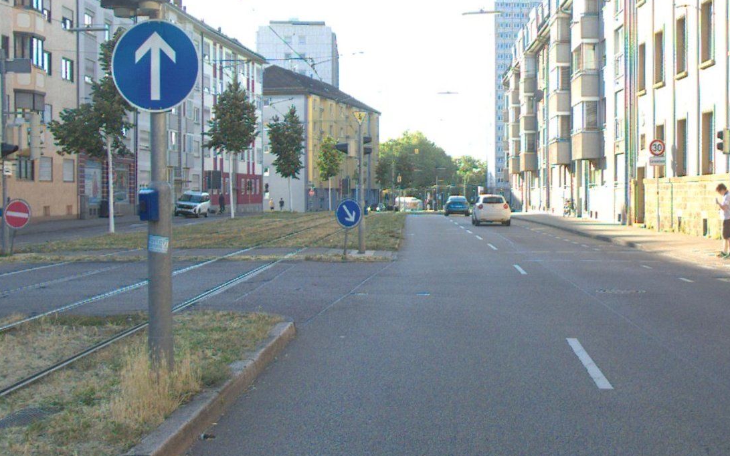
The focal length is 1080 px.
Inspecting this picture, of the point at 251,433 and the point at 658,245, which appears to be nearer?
the point at 251,433

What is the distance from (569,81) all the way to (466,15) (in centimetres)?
2191

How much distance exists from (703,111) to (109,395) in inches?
1174

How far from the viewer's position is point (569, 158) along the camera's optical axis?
6246 cm

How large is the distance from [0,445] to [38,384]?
215 cm

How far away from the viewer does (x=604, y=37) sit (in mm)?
51003

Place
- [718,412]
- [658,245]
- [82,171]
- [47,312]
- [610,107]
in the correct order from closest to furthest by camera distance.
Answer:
1. [718,412]
2. [47,312]
3. [658,245]
4. [610,107]
5. [82,171]

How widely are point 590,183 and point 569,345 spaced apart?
46455 mm

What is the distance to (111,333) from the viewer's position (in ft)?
39.2

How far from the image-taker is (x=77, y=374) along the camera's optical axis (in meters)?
8.92

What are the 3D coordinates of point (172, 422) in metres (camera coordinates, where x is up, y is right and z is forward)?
(-1.15, -1.19, 6.83)

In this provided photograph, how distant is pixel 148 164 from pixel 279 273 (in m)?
62.2

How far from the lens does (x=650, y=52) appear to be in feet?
136

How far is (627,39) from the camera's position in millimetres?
45471

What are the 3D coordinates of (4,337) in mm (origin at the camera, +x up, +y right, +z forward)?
(-1072, -3680, 11418)

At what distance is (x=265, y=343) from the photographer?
1003 cm

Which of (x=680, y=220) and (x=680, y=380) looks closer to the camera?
(x=680, y=380)

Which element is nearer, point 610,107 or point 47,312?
point 47,312

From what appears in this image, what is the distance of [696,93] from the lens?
34.8 metres

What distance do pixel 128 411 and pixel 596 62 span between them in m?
48.8

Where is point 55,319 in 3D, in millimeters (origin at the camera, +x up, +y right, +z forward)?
(-1004, -3559, 12820)

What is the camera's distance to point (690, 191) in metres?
35.6

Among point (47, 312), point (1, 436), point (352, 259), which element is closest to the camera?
point (1, 436)
